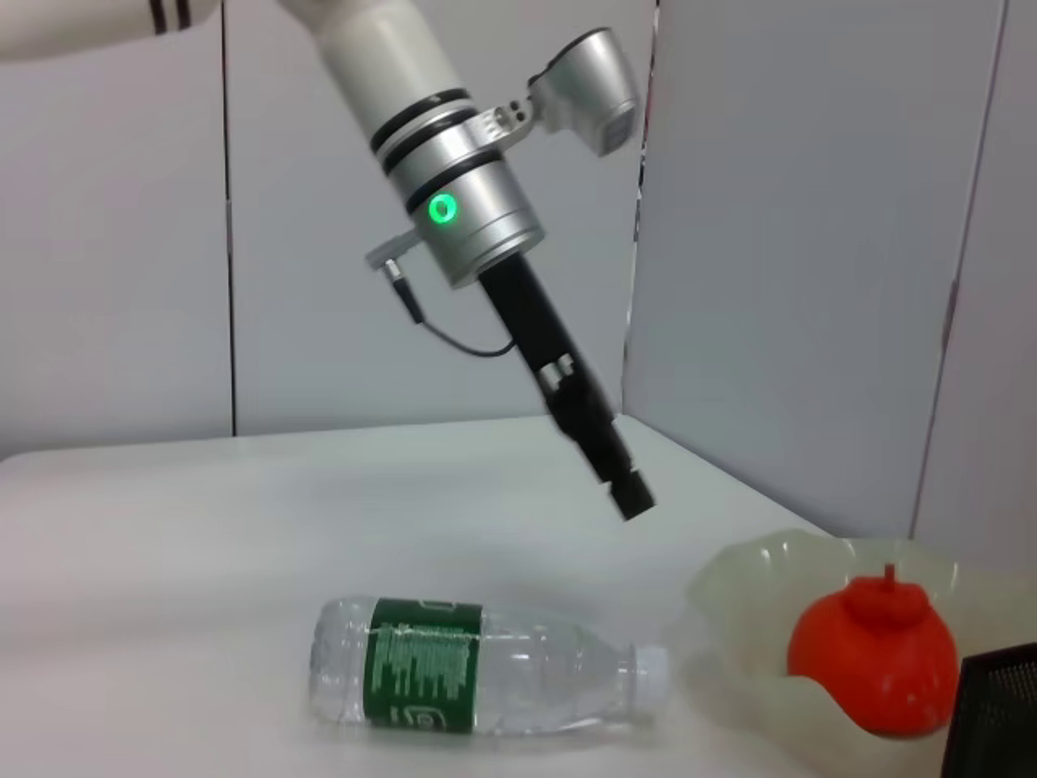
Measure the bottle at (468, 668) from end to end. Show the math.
Real size ≈ 18.9 cm
Edge pixels: (312, 656), (667, 684)
Size in the image = √((667 - 312)² + (684 - 656)²) = 356 px
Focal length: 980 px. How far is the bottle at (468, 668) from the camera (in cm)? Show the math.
Distance from the camera = focal length · real size / size in the image = 980 · 18.9 / 356 = 52.0 cm
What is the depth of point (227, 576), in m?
0.650
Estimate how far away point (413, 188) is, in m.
0.464
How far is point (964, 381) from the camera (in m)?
0.665
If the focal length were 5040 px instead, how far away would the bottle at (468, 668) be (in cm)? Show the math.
Distance from the camera = focal length · real size / size in the image = 5040 · 18.9 / 356 = 267.6 cm
